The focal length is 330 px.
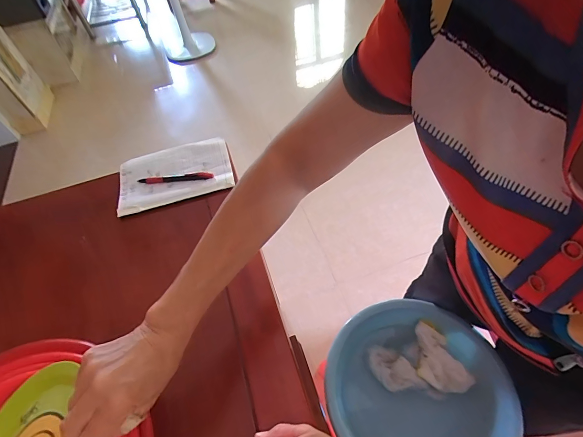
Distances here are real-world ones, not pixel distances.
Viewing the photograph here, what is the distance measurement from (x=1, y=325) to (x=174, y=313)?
44.7 centimetres

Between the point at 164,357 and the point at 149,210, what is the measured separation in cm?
32.6

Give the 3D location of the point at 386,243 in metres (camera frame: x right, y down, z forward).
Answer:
(0.407, 0.107, 1.414)

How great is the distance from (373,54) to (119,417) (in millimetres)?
359

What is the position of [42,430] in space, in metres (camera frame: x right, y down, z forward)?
(-0.258, 0.219, 0.343)

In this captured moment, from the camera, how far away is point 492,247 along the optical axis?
287 millimetres

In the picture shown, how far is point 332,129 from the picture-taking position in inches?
12.58

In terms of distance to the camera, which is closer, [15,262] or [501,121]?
[501,121]

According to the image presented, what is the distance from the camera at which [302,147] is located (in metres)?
0.328

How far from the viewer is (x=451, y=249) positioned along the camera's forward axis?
50.2 cm

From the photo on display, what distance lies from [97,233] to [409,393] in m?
0.655

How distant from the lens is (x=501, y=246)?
0.281 meters

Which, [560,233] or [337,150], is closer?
[560,233]

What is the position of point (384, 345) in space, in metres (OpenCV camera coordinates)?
(0.192, 0.262, 0.684)

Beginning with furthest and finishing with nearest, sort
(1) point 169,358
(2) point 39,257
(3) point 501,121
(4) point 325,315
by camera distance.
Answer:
1. (4) point 325,315
2. (2) point 39,257
3. (1) point 169,358
4. (3) point 501,121

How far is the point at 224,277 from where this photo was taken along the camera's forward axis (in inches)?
13.53

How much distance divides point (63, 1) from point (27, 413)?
2.479m

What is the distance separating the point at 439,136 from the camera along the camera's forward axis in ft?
0.839

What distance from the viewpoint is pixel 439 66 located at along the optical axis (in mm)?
224

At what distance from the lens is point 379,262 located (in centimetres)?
136.1

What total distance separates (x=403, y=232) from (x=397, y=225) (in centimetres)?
4.4

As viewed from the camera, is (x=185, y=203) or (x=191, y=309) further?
(x=185, y=203)

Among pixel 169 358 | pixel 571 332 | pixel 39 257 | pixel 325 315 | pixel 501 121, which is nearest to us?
pixel 501 121
